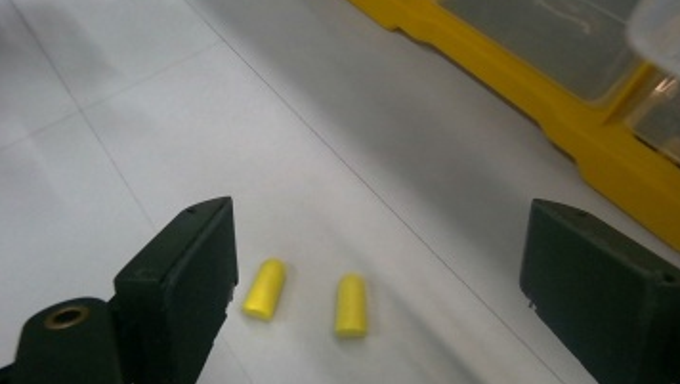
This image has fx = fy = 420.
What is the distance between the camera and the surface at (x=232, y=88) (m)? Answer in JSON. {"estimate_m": 0.240}
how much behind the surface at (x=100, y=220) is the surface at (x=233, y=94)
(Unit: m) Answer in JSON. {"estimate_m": 0.041}
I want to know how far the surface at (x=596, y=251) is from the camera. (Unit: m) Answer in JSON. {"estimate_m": 0.077}
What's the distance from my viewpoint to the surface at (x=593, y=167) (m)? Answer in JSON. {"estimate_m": 0.189}
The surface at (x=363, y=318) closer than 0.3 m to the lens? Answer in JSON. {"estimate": true}
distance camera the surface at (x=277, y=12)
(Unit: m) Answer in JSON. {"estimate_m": 0.275}
